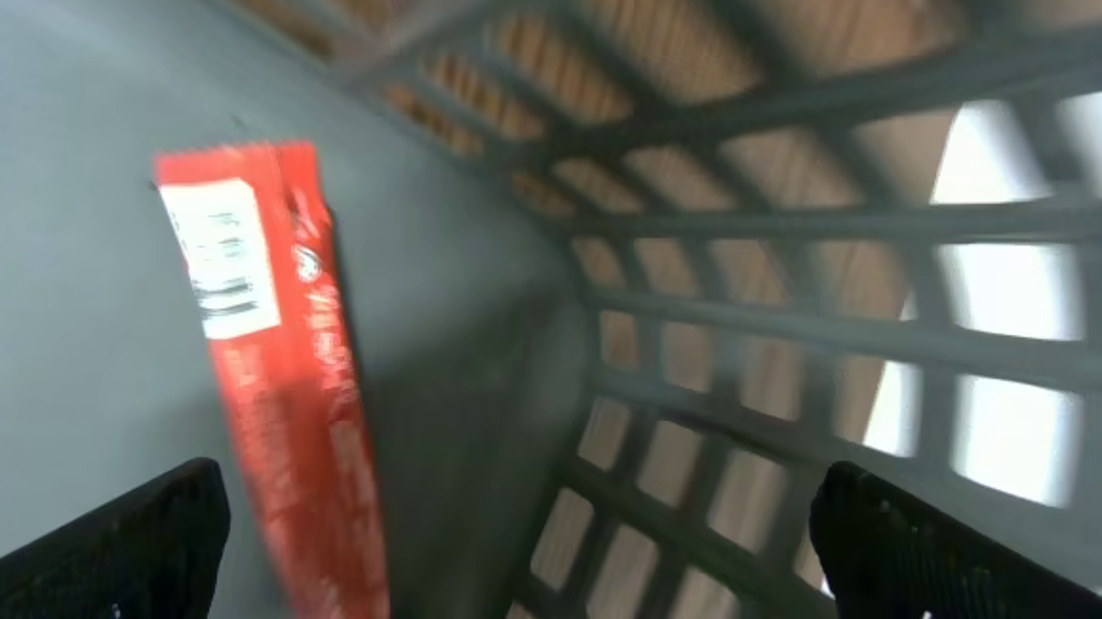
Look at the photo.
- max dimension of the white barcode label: 0.033 m
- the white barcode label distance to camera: 0.131 m
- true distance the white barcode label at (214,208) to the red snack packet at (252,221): 0.008 m
